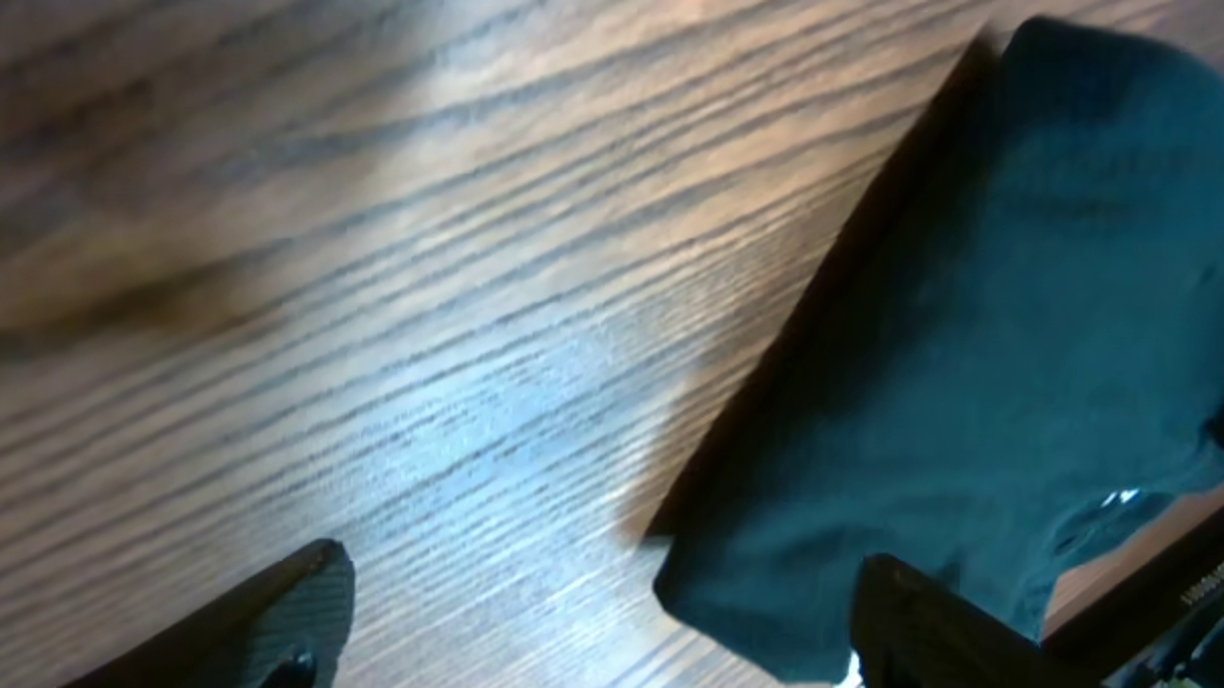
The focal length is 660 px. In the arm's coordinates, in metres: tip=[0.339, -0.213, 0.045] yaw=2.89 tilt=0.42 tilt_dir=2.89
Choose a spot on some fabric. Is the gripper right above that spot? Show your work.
Fabric: at (1001, 390)
Where the gripper would land: (499, 401)
Gap right in the image ≈ 0.116 m
Gap up in the image ≈ -0.006 m
Image right, in the arm's axes = (cos(yaw), sin(yaw)) = (cos(2.89), sin(2.89)) = (-0.969, 0.249)
Image up, in the arm's axes = (-sin(yaw), cos(yaw)) = (-0.249, -0.969)
Move = gap right * image right + gap up * image up = 0.116 * (-0.969, 0.249) + (-0.006) * (-0.249, -0.969) = (-0.111, 0.035) m
New position = tip + move = (0.339, -0.213) + (-0.111, 0.035) = (0.228, -0.178) m
Length of the move = sqrt((-0.111)^2 + 0.035^2) = 0.116 m
Lined up (within 0.02 m)? 0.116 >= 0.02, so no
